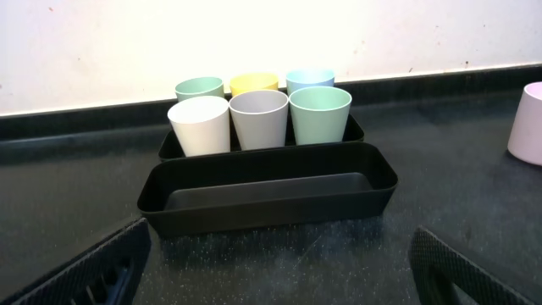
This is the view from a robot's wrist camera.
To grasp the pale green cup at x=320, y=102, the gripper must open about 6.8 cm.
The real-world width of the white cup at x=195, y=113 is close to 6.7 cm.
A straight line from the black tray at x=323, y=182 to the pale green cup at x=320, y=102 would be 11.1 cm long.
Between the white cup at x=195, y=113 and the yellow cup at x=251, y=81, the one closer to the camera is the white cup.
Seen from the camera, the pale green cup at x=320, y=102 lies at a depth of 37.6 cm.
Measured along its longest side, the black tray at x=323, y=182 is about 26.5 cm.
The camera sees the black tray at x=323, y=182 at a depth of 34.2 cm.
